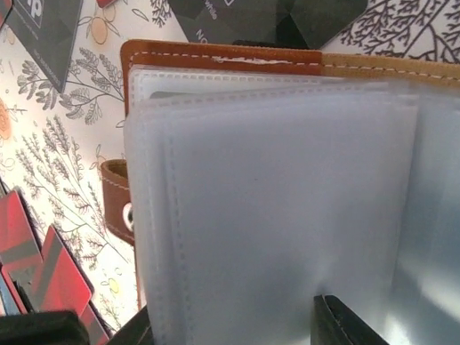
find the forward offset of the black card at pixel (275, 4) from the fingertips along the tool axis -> 1.6 in forward.
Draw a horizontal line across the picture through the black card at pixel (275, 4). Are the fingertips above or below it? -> Below.
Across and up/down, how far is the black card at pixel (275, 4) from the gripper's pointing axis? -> 0.2 in right and 2.8 in up.
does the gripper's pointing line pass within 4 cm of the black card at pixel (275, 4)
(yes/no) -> no
